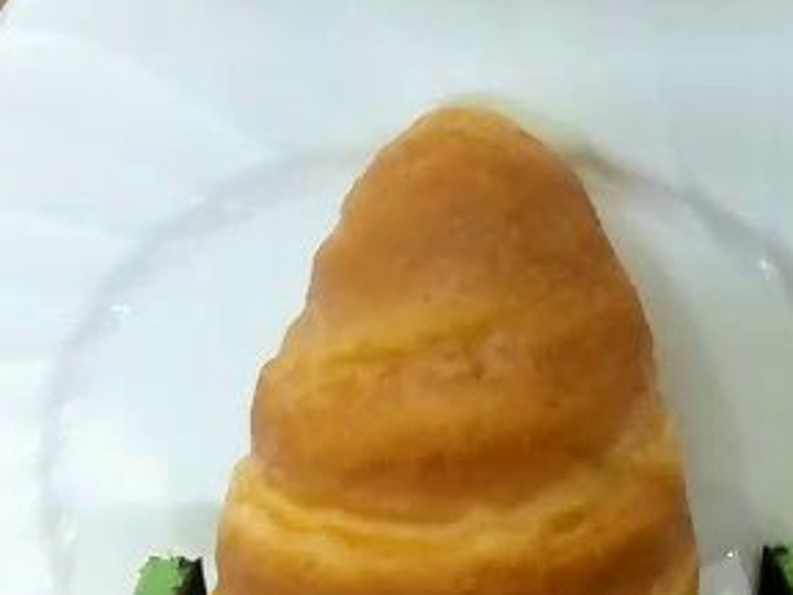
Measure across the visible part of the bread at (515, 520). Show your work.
True size ≈ 5.7 cm
Endpoints: (234, 476), (694, 549)
Apparent size = √((694 - 234)² + (549 - 476)²) = 466 px
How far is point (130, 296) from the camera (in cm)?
13.4
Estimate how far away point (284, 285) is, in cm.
12.9
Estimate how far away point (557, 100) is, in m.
0.11
